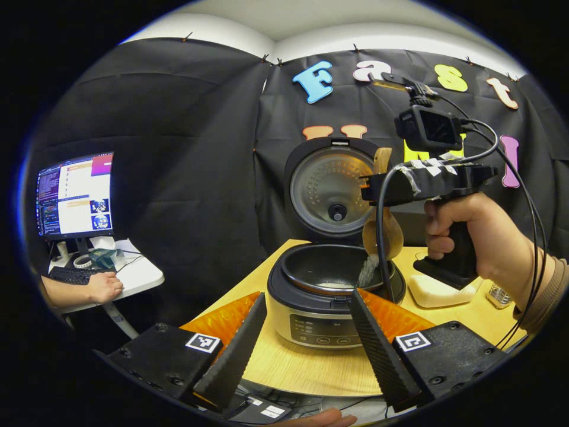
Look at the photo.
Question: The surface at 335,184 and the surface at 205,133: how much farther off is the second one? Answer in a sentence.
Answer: The surface at 205,133 is farther from the camera than the surface at 335,184 by 40.9 cm.

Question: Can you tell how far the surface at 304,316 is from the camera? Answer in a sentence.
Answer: In this image, the depth of the surface at 304,316 is roughly 19.1 cm.

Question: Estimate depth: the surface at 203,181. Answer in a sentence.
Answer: As far as I can tell, the surface at 203,181 is 80.4 cm from the camera.

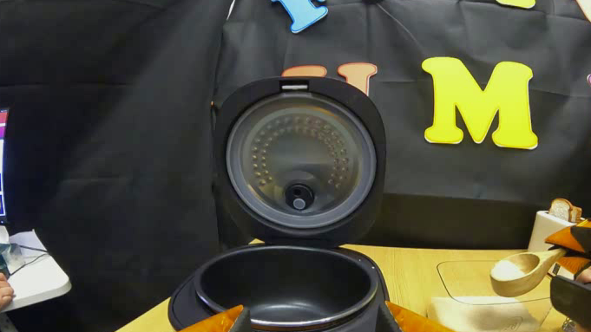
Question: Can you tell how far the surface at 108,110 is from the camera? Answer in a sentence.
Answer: In this image, the depth of the surface at 108,110 is roughly 69.6 cm.

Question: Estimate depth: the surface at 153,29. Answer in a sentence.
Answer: As far as I can tell, the surface at 153,29 is 75.5 cm from the camera.

